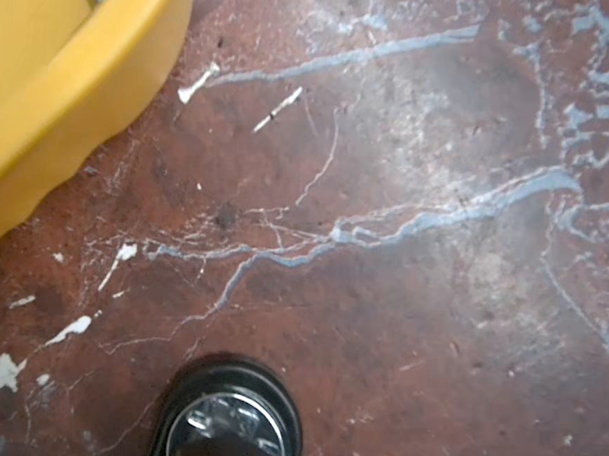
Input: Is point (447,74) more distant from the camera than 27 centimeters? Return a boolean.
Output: false
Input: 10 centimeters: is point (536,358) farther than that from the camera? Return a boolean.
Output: true
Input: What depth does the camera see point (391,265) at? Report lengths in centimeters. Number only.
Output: 12.8
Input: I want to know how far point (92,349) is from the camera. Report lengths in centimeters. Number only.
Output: 11.4
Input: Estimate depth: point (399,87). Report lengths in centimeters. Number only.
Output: 12.9
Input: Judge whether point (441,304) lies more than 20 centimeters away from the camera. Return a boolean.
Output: false
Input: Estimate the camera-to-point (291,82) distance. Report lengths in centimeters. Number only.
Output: 12.4
